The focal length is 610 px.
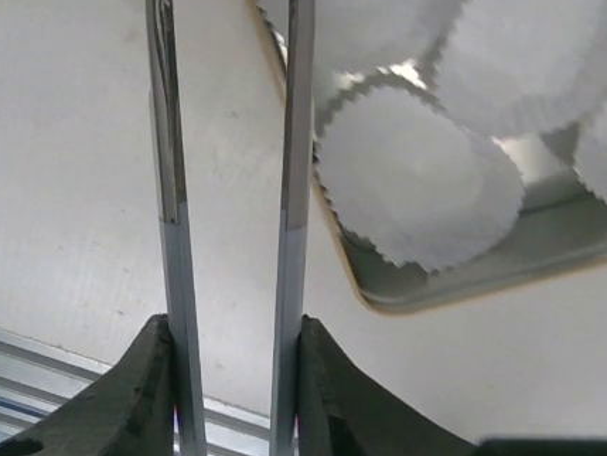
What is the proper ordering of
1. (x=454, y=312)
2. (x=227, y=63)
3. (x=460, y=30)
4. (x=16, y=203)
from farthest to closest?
(x=454, y=312) → (x=16, y=203) → (x=227, y=63) → (x=460, y=30)

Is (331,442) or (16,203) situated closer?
(331,442)

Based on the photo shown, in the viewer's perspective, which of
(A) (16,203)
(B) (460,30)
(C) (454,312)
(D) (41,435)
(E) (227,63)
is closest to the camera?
(D) (41,435)

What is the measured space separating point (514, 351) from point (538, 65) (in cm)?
16.9

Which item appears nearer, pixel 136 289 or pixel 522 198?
pixel 522 198

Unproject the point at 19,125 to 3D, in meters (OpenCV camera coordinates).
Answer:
(-0.133, -0.048, 0.275)

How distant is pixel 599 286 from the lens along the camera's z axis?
0.33 metres

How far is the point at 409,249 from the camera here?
0.935 ft

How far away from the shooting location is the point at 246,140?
11.15 inches

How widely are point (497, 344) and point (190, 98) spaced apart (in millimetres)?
215

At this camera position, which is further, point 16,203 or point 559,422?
point 559,422

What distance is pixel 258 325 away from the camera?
1.109ft

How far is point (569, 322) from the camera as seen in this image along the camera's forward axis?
34.2cm

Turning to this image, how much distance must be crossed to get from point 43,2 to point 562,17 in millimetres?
207

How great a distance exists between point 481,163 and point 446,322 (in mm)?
100

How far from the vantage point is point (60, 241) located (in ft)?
1.01

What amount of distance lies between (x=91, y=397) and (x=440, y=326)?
0.905ft

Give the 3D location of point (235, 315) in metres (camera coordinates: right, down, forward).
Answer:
(-0.038, 0.048, 0.334)

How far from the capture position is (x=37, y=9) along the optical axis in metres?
0.25

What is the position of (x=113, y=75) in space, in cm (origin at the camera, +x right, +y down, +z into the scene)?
(-8.4, -6.7, 26.6)

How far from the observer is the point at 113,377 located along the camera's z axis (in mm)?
97

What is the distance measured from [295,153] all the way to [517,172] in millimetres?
147

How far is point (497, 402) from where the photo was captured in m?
0.37
